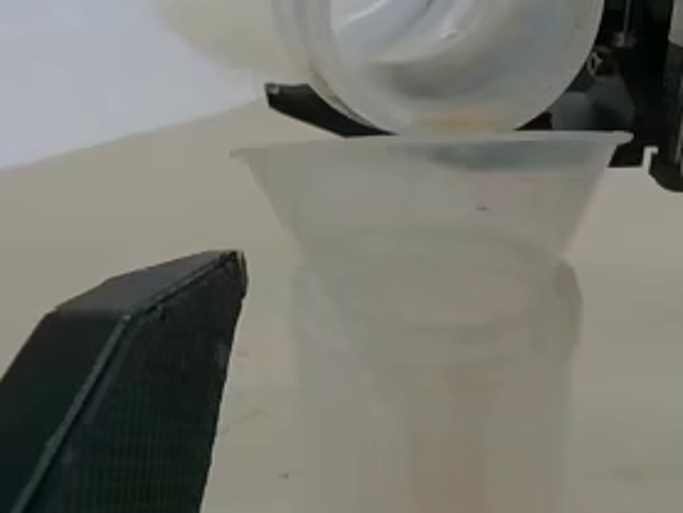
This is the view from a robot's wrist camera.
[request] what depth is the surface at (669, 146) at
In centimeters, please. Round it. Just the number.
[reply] 16
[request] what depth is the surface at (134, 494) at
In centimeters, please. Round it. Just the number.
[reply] 8
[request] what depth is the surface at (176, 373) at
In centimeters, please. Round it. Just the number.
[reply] 9
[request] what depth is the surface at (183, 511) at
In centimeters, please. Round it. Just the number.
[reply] 9
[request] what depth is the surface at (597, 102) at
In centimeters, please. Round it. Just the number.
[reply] 17
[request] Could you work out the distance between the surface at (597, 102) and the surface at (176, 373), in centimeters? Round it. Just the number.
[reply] 11
